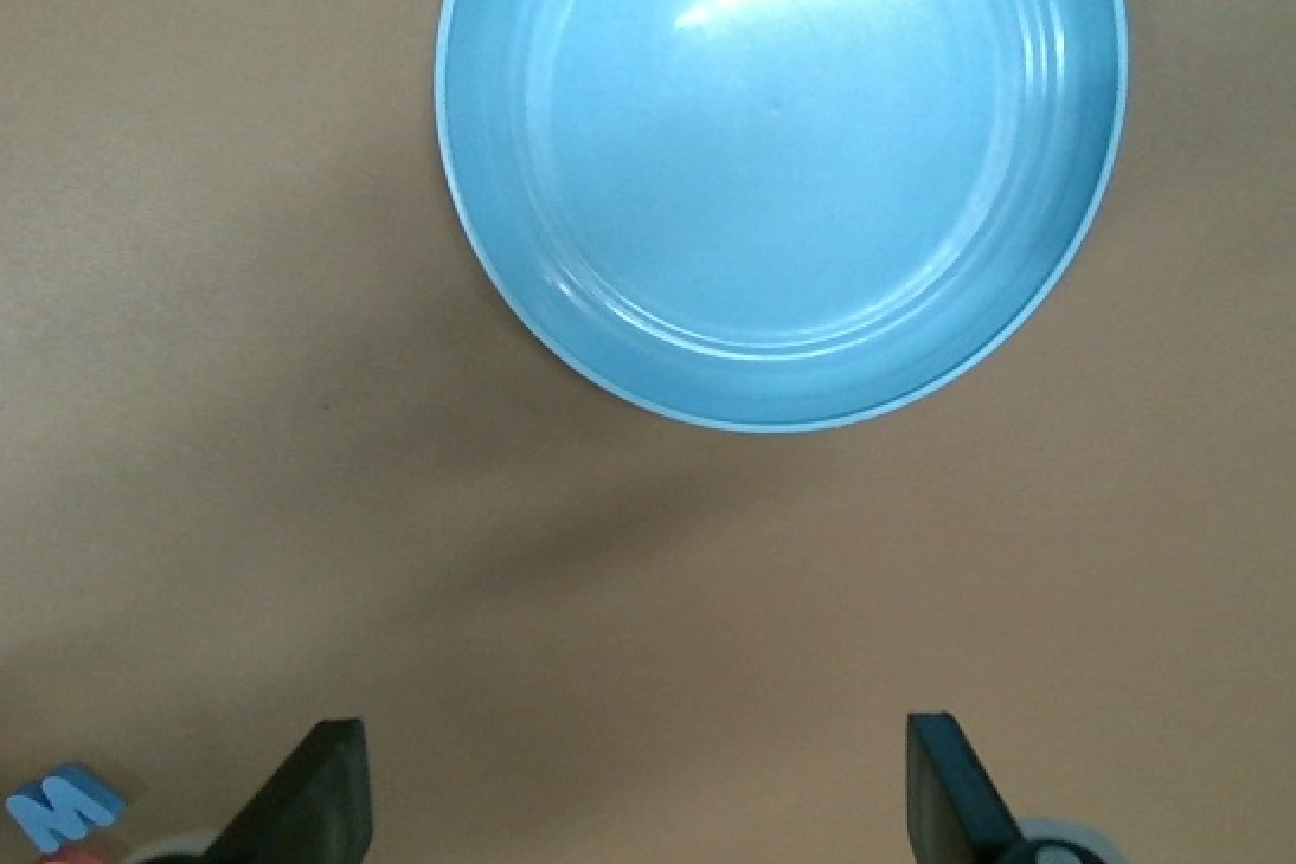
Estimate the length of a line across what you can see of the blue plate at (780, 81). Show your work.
Physical size ≈ 19.6 cm
Edge pixels: (439, 126), (1119, 126)
Size in the image = 1119 - 439 = 680 px
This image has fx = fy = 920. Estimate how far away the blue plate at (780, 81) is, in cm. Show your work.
Distance from the camera = focal length * physical size / size in the image = 920 * 19.6 / 680 = 26.5 cm
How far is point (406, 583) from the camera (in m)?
0.35
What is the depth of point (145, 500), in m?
0.33
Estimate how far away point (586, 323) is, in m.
0.29
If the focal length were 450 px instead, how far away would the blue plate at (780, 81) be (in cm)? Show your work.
Distance from the camera = focal length * physical size / size in the image = 450 * 19.6 / 680 = 13.0 cm
